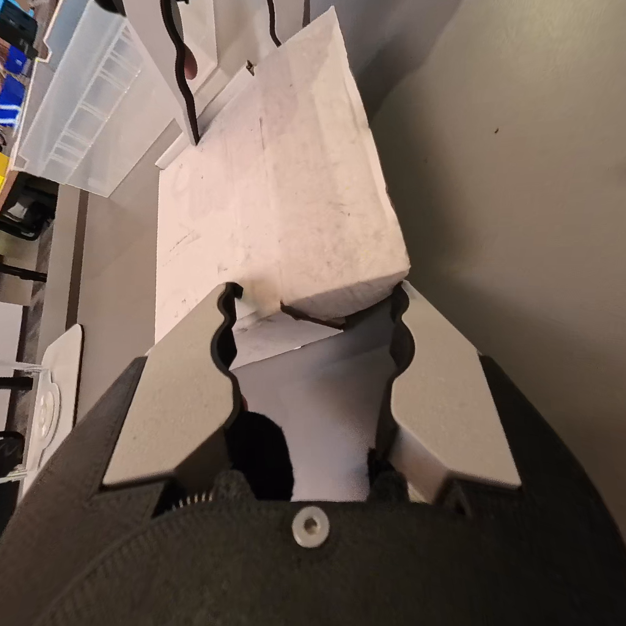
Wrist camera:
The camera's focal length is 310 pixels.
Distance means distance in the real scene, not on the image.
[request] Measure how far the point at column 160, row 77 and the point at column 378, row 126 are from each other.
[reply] Approximately 12.8 centimetres
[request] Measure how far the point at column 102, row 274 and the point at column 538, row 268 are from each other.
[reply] Approximately 47.1 centimetres
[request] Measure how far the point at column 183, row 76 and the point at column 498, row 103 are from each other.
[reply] Approximately 17.3 centimetres
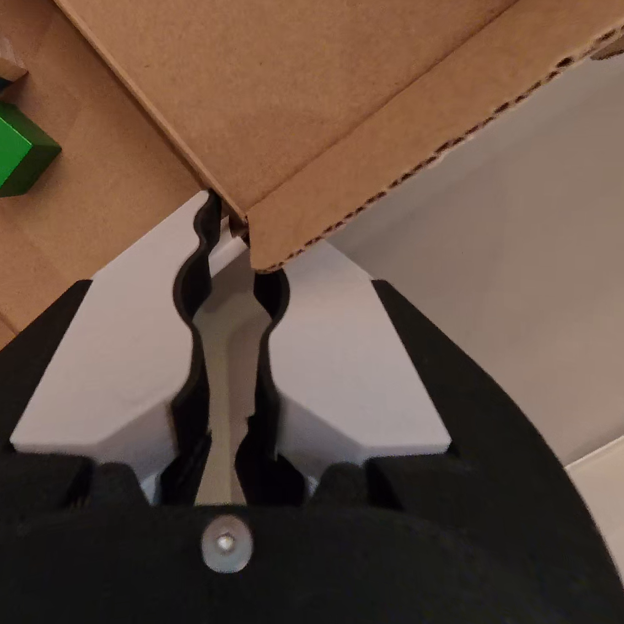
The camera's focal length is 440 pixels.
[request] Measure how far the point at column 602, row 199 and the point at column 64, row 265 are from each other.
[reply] Approximately 20.9 centimetres
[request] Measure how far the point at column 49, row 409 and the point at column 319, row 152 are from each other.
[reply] Approximately 8.0 centimetres
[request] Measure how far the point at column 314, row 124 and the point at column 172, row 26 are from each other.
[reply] Approximately 4.3 centimetres
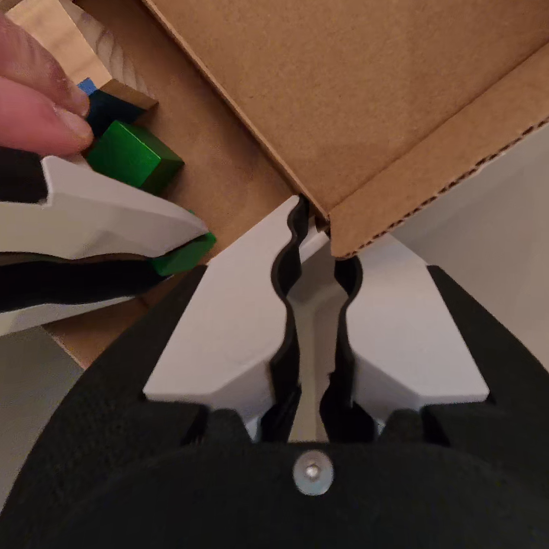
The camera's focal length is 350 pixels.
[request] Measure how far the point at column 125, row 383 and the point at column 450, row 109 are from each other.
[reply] Approximately 10.2 centimetres
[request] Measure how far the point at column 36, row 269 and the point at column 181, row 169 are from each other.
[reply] Approximately 7.7 centimetres
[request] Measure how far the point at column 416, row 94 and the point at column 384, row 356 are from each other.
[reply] Approximately 7.2 centimetres
